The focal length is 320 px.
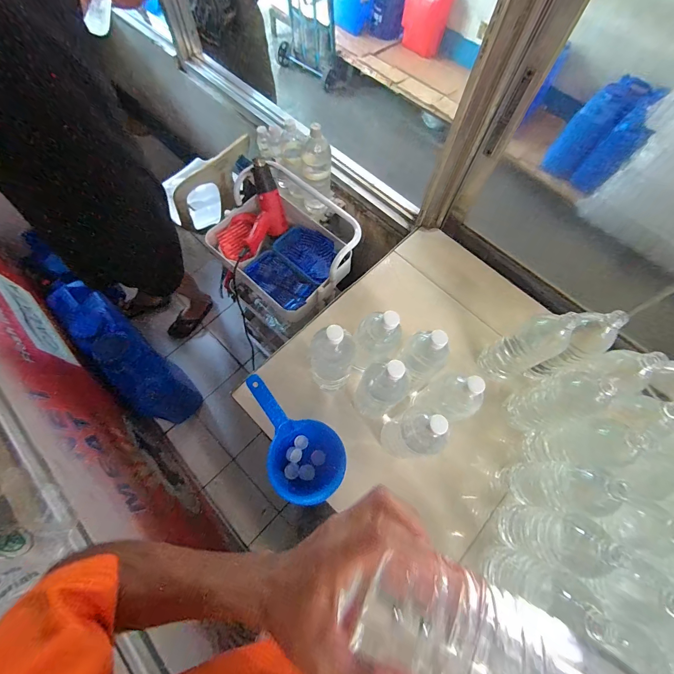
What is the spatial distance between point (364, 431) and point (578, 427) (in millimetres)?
415

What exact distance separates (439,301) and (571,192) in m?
1.92

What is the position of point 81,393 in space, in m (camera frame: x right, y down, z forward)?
(-0.788, 0.175, 1.000)

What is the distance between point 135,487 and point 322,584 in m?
0.87

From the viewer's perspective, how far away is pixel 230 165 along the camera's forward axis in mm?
1220

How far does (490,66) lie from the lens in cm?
60.5

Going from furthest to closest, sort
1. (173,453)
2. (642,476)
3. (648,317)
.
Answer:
(173,453), (648,317), (642,476)

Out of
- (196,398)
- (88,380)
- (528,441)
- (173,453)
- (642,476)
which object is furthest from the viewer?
(196,398)

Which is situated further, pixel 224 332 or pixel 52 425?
pixel 224 332

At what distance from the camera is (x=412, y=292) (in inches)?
32.87

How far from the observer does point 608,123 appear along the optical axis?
70.33 inches

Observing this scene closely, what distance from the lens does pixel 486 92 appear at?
0.65 metres

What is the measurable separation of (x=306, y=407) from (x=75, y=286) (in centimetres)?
123.1

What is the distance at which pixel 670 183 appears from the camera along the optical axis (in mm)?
1669

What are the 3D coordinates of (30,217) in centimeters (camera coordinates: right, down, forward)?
(-107.4, -42.0, 113.4)

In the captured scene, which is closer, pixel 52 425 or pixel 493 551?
pixel 493 551

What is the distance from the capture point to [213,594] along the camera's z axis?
25.4cm

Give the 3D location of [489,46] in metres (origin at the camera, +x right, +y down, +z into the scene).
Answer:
(0.270, -0.515, 0.574)

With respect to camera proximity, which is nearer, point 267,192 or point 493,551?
point 493,551

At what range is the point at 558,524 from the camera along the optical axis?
0.56 m

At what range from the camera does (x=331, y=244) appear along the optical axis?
3.475 feet

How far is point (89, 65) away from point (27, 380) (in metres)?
1.00

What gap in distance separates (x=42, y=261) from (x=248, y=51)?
1.33m
